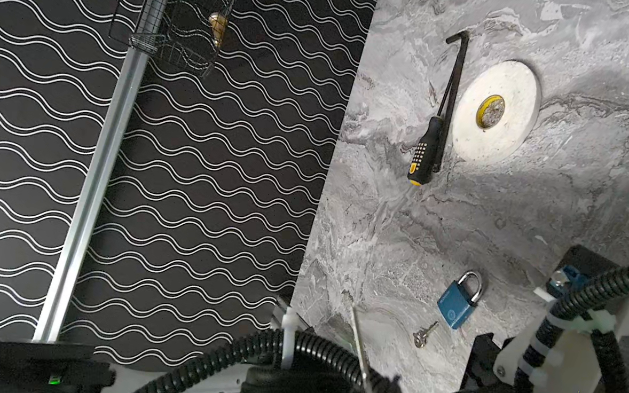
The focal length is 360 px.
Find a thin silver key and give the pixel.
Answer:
(359,338)

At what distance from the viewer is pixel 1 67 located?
63.3 centimetres

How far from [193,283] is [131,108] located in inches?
12.79

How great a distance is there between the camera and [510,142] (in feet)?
1.189

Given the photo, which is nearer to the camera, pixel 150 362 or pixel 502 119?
pixel 502 119

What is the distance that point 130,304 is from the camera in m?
0.727

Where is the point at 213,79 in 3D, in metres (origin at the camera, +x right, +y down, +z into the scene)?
(-0.190, -0.215, 0.752)

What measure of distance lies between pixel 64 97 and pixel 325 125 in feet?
1.533

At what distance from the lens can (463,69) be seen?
47.7cm

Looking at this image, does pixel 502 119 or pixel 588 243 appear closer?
pixel 588 243

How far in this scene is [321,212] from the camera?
2.507 ft

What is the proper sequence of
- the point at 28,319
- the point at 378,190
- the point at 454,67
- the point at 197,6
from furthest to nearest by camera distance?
1. the point at 197,6
2. the point at 28,319
3. the point at 378,190
4. the point at 454,67

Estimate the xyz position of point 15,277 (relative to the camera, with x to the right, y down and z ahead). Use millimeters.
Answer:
(-463, 122, 659)

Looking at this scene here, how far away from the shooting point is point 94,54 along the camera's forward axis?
0.674 meters

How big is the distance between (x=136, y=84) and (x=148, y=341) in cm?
44.2

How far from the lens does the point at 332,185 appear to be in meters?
0.754

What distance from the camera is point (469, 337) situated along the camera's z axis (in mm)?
358

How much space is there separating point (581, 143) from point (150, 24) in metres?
0.689
